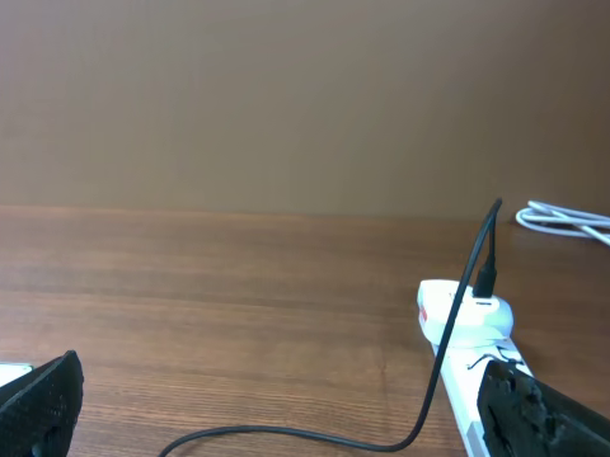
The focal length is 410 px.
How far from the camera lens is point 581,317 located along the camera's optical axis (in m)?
0.430

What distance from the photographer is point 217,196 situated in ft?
2.076

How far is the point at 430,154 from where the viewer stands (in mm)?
601

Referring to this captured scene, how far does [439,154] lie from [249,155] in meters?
0.273

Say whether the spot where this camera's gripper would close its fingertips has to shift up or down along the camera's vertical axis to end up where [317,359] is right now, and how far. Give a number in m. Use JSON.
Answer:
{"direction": "down", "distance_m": 0.080}

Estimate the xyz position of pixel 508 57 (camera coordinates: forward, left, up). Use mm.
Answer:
(543, -263, 221)

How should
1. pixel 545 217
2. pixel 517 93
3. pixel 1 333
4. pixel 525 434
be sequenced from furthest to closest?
1. pixel 545 217
2. pixel 517 93
3. pixel 1 333
4. pixel 525 434

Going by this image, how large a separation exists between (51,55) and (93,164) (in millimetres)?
159

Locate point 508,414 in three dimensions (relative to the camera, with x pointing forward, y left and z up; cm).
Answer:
(8.5, -4.1, -3.8)

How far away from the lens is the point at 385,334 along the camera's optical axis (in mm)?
395

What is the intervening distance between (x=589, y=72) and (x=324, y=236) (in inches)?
15.88

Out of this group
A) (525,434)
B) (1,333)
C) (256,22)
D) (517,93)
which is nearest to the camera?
(525,434)

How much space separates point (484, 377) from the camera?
0.317ft

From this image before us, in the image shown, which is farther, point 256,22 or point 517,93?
point 517,93

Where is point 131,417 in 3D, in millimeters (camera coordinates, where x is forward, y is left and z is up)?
(296, 128, -139)

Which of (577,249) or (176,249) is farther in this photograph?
(577,249)

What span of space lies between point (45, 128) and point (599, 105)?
78.1 cm

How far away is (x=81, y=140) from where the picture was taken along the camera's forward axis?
597 mm

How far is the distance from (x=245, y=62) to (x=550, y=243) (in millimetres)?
484

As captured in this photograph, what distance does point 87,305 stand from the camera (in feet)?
1.357

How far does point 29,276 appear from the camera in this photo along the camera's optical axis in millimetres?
458

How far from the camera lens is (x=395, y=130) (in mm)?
586

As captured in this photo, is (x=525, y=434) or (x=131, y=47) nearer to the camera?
(x=525, y=434)

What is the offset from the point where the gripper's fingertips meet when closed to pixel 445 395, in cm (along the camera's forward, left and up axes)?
(23.6, -11.6, -9.7)

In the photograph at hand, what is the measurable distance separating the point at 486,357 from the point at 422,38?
40.1cm

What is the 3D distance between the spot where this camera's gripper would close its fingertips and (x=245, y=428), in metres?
0.229

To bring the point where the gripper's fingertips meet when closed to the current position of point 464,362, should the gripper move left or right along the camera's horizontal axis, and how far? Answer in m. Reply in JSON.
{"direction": "right", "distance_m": 0.130}
